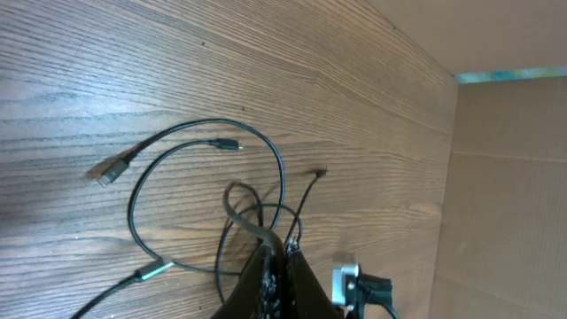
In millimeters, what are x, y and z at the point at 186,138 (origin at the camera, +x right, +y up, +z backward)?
(-105, 23, -307)

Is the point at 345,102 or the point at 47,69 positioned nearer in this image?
the point at 47,69

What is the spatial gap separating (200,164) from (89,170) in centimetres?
10.5

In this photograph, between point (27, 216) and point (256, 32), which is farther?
point (256, 32)

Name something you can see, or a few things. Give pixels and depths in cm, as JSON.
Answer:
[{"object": "cardboard wall", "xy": [505, 177], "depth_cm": 78.4}]

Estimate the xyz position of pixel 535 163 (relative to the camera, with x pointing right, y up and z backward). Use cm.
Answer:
(65.4, -0.9, -74.1)

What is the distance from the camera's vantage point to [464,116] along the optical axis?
86.7 cm

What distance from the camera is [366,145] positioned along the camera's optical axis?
0.551 meters

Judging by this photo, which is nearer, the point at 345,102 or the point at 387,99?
the point at 345,102

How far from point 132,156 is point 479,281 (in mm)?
949

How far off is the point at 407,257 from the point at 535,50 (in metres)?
0.552

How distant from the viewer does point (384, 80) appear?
0.572 metres

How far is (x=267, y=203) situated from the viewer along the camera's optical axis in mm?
395

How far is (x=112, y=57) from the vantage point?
253mm

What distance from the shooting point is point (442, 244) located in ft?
2.901

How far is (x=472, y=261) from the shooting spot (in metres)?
0.825

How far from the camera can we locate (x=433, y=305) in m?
0.893

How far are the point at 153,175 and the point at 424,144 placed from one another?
67.6 cm
